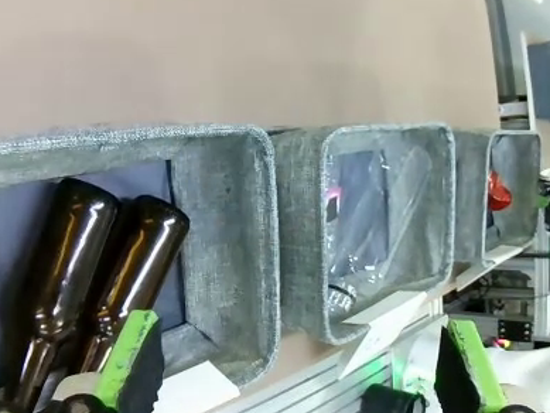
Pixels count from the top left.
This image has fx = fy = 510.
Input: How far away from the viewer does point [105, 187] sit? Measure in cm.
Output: Maybe 41.2 cm.
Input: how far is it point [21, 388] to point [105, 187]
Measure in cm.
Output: roughly 17.7 cm
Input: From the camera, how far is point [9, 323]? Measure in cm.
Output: Looks like 35.1 cm.
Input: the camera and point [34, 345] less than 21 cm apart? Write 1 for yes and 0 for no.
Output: 0
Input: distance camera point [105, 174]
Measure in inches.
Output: It's roughly 16.1 in from the lens.
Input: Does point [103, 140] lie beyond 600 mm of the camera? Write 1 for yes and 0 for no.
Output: 0
